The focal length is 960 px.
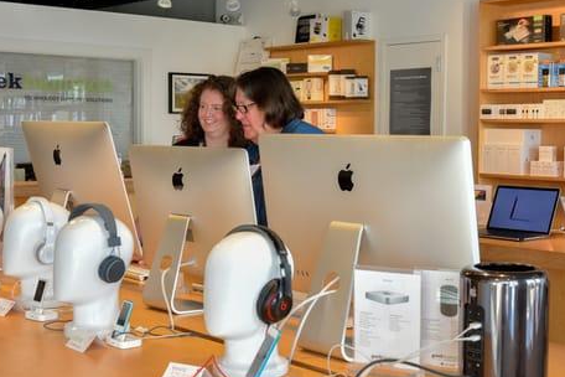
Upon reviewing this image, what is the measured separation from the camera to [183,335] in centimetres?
248

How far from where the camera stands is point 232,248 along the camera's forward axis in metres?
2.00

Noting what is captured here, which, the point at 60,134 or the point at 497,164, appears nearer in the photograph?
the point at 60,134

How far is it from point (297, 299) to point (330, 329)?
325 millimetres

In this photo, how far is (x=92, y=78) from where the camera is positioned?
31.8ft

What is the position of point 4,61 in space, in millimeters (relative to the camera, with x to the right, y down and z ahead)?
(-2620, -1197, 9105)

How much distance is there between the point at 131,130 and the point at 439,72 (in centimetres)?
343

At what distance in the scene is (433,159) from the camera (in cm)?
206

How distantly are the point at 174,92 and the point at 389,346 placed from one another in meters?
8.21

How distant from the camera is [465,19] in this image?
26.5ft

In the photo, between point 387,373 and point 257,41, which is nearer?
point 387,373

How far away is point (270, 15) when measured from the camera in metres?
10.1

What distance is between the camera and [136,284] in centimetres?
328

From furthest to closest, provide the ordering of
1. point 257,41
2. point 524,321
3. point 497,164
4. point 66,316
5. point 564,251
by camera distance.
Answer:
point 257,41 > point 497,164 > point 564,251 > point 66,316 > point 524,321

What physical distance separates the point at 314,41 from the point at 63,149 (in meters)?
6.09

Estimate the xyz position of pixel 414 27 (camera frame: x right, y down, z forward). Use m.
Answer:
(1.17, -1.42, 8.49)

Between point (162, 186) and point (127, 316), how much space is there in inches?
22.6

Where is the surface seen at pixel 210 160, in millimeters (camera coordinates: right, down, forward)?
(-202, -78, 2677)

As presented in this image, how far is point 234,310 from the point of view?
198 centimetres

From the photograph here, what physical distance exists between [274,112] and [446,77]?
4.69 meters

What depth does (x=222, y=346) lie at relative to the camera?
7.75 feet

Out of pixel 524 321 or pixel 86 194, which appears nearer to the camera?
pixel 524 321

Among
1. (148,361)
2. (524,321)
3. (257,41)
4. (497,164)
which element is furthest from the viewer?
(257,41)
